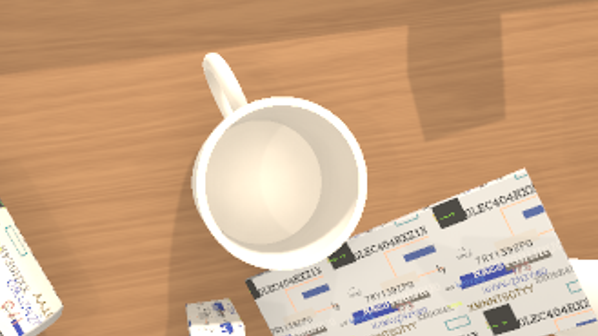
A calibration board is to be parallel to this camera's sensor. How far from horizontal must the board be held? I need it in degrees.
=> approximately 12°
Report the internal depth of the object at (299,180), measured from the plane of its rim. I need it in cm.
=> approximately 8.4cm
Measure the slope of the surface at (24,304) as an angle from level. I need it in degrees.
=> approximately 45°
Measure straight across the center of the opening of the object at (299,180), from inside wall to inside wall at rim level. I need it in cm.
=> approximately 8.8cm
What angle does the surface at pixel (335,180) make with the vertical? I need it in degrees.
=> approximately 1°
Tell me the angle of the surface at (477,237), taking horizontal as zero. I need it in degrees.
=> approximately 32°
